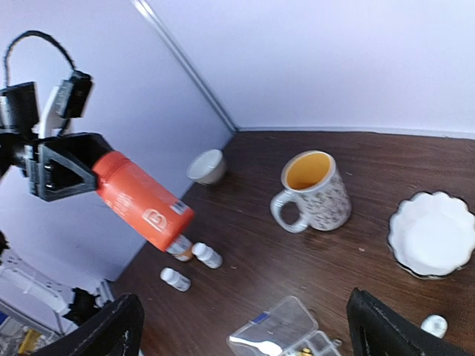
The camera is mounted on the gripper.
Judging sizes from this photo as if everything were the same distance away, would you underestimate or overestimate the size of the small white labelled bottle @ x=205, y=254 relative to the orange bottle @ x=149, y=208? underestimate
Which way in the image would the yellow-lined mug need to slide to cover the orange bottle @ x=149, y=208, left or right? left
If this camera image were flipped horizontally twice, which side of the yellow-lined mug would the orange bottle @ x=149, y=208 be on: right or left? left
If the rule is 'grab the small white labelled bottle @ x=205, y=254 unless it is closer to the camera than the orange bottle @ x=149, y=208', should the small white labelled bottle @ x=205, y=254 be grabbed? yes
